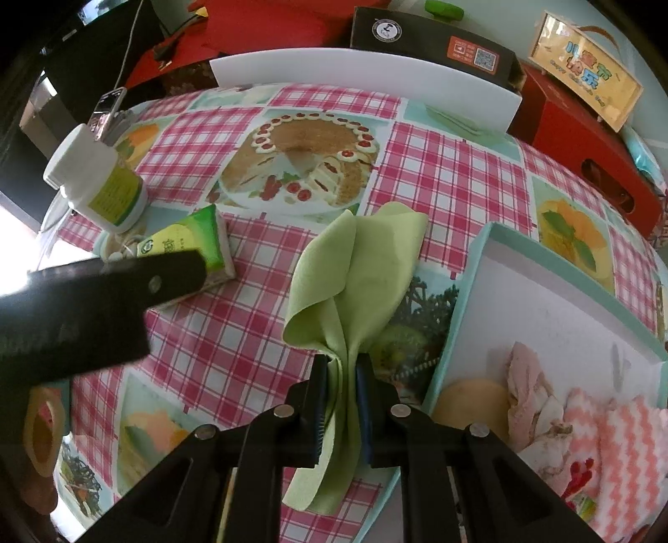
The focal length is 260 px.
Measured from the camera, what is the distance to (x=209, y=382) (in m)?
0.12

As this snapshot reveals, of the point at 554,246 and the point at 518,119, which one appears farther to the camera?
the point at 518,119

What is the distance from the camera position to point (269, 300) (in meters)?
0.14

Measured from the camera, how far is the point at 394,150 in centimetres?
16.6

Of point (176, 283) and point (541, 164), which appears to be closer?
point (176, 283)

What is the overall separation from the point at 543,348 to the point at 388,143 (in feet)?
0.59

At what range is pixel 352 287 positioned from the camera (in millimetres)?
124

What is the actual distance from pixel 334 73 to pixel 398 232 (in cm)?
23.5

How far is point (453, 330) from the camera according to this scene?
10.3 cm

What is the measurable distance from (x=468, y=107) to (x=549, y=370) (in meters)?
0.27

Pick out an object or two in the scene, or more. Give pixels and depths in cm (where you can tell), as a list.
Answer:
- green cloth (359, 267): 12.9 cm
- checked tablecloth (438, 179): 15.8 cm
- teal box (468, 300)

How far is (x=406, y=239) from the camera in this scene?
0.441ft

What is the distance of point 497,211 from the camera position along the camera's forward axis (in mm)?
149

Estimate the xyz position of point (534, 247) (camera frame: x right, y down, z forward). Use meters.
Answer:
(0.110, -0.026, 0.112)

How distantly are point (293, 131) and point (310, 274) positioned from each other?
139 millimetres

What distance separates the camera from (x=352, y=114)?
0.588 ft

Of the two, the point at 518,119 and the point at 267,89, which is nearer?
the point at 267,89

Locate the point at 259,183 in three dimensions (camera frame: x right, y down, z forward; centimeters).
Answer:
(-5.6, -7.8, 16.2)
